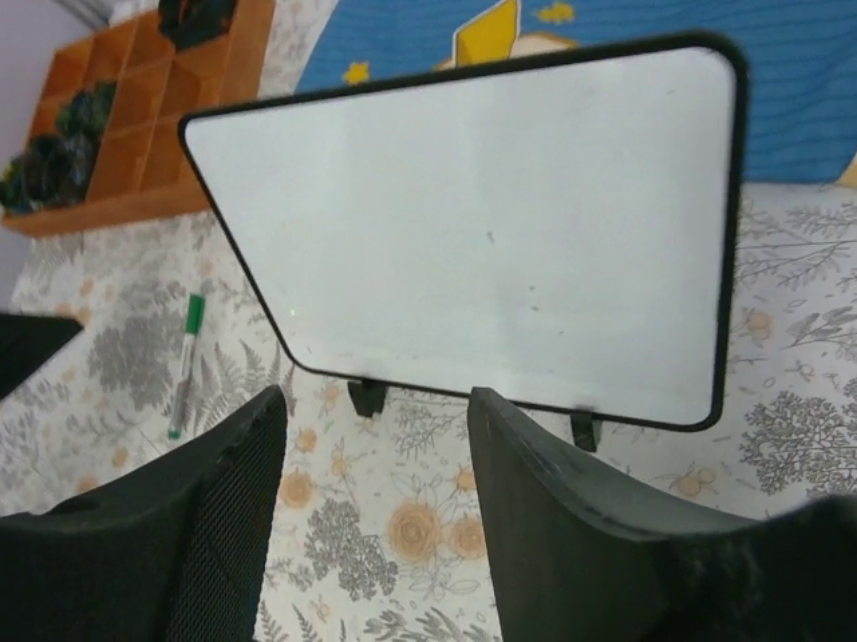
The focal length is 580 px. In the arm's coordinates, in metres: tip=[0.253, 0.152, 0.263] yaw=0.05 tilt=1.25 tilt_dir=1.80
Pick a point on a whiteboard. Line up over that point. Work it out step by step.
Whiteboard: pixel (477, 214)
Spot straight below the gripper: (571, 472)
Offset right in the image ≈ -0.008 m
Offset up in the image ≈ 0.118 m
Image right, in the arm's axes = (cos(yaw), sin(yaw)) = (cos(0.05), sin(0.05)) = (0.999, 0.050)
Image up, in the arm's axes = (-sin(yaw), cos(yaw)) = (-0.050, 0.999)
Move = offset right × image right + offset up × image up = -0.008 × (0.999, 0.050) + 0.118 × (-0.050, 0.999) = (-0.014, 0.117) m
New position = tip + move = (0.253, 0.152) + (-0.014, 0.117) = (0.239, 0.269) m
Length of the move = √((-0.014)² + 0.117²) = 0.118 m
Already lined up (within 0.02 m)? 0.118 ≥ 0.02, so no
